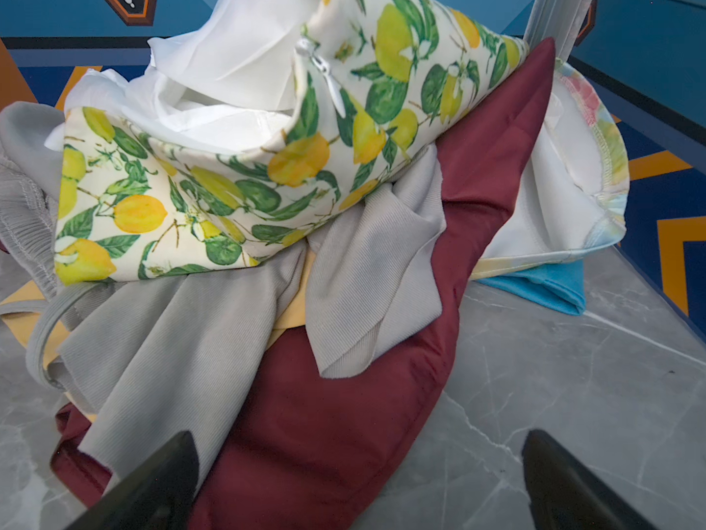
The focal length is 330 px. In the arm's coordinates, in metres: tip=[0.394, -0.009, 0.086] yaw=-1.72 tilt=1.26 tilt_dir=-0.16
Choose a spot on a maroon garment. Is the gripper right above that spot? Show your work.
Maroon garment: pixel (333, 432)
Where the gripper would land: (351, 501)
Gap right in the picture: about -0.009 m
Gap up in the picture: about 0.025 m
Picture right, in the arm's axes = (cos(yaw), sin(yaw)) = (cos(-1.72), sin(-1.72)) = (-0.149, -0.989)
Picture up, in the arm's axes = (-sin(yaw), cos(yaw)) = (0.989, -0.149)
Move = gap right * picture right + gap up * picture up = -0.009 * (-0.149, -0.989) + 0.025 * (0.989, -0.149) = (0.026, 0.005) m
Goal = tip + move = (0.394, -0.009) + (0.026, 0.005) = (0.420, -0.004) m
Distance to move = sqrt(0.026^2 + 0.005^2) = 0.026 m
Lined up (within 0.02 m)? 0.026 >= 0.02, so no
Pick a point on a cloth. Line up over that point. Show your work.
Cloth: pixel (536, 288)
Where the gripper would land: (351, 501)
Gap right in the picture: about 0.129 m
Gap up in the picture: about 0.116 m
Picture right, in the arm's axes = (cos(yaw), sin(yaw)) = (cos(-1.72), sin(-1.72)) = (-0.149, -0.989)
Picture up, in the arm's axes = (-sin(yaw), cos(yaw)) = (0.989, -0.149)
Move = gap right * picture right + gap up * picture up = 0.129 * (-0.149, -0.989) + 0.116 * (0.989, -0.149) = (0.096, -0.145) m
Goal = tip + move = (0.394, -0.009) + (0.096, -0.145) = (0.490, -0.154) m
Distance to move = sqrt(0.096^2 + (-0.145)^2) = 0.174 m
Lined up before the move (within 0.02 m)? 0.174 >= 0.02, so no
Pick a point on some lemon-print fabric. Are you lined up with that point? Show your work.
Lemon-print fabric: pixel (226, 187)
Where the gripper would land: (351, 501)
Gap right in the picture: about -0.052 m
Gap up in the picture: about 0.082 m
Picture right, in the arm's axes = (cos(yaw), sin(yaw)) = (cos(-1.72), sin(-1.72)) = (-0.149, -0.989)
Picture up, in the arm's axes = (-sin(yaw), cos(yaw)) = (0.989, -0.149)
Move = gap right * picture right + gap up * picture up = -0.052 * (-0.149, -0.989) + 0.082 * (0.989, -0.149) = (0.089, 0.039) m
Goal = tip + move = (0.394, -0.009) + (0.089, 0.039) = (0.483, 0.030) m
Distance to move = sqrt(0.089^2 + 0.039^2) = 0.097 m
Lined up (within 0.02 m)? 0.097 >= 0.02, so no
